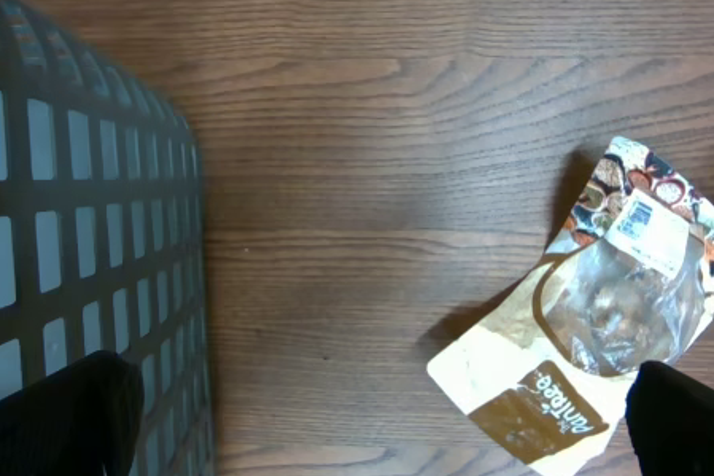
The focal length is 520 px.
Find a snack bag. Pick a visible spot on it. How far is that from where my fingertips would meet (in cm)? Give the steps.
Where the fingertips would meet: pixel (373, 383), depth: about 9.5 cm
Snack bag: pixel (616, 303), depth: about 34.3 cm
Forward = object depth - fingertip depth = 34.3 - 9.5 = 24.8 cm
Right of the fingertips: about 15.9 cm
Down from the fingertips: about 3.5 cm
Total distance = sqrt(forward^2 + right^2 + down^2) = sqrt(24.8^2 + 15.9^2 + 3.5^2) = 29.7 cm
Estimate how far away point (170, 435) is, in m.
0.265
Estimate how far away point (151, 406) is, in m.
0.240
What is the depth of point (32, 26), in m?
0.167
